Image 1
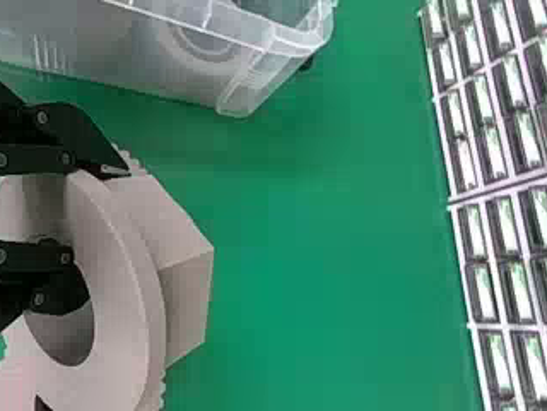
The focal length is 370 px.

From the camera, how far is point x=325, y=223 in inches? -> around 16.6 in
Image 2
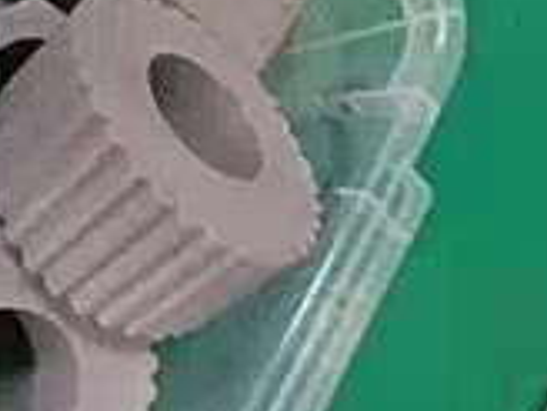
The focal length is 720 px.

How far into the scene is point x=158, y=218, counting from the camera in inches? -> around 7.5 in
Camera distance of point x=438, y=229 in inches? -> around 18.5 in
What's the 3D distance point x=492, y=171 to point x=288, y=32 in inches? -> around 9.7 in
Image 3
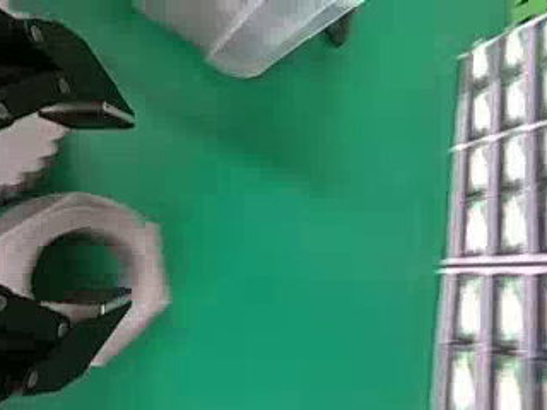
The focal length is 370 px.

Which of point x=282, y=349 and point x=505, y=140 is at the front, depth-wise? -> point x=282, y=349
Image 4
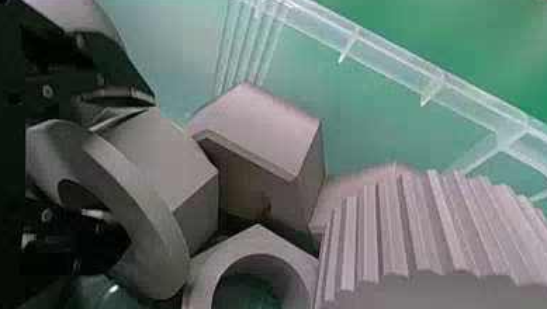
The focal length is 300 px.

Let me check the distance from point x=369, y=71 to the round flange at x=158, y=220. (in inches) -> around 4.9 in
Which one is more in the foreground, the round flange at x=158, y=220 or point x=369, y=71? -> the round flange at x=158, y=220
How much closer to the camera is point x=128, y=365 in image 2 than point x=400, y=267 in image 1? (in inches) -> 8.6 in
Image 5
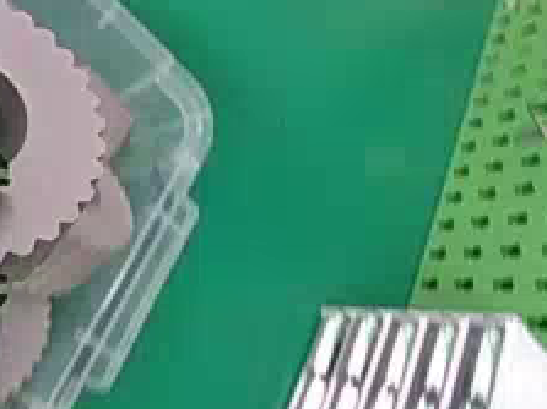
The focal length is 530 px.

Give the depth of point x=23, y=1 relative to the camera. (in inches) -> around 13.4 in
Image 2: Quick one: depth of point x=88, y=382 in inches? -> around 9.1 in
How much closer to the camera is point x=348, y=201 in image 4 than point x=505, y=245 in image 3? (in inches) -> 9.8 in
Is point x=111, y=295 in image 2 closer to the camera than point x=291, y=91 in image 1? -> yes
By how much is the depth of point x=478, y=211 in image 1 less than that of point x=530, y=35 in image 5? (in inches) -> 18.2 in
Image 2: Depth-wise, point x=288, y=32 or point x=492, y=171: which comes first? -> point x=288, y=32
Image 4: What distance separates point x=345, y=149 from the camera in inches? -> around 7.8 in
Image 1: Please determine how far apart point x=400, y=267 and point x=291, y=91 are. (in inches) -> around 10.0 in
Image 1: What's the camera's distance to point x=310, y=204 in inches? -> around 16.4 in
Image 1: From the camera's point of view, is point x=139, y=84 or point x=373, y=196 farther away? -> point x=373, y=196
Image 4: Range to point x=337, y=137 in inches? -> around 7.6 in
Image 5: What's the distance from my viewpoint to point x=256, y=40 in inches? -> around 24.4 in
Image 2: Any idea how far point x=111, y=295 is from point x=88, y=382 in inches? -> around 1.6 in
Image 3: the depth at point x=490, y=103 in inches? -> around 18.7 in
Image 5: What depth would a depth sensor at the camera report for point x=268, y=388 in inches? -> around 22.3 in
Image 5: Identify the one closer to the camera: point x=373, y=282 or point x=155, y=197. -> point x=155, y=197
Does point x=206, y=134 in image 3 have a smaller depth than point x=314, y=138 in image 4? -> no
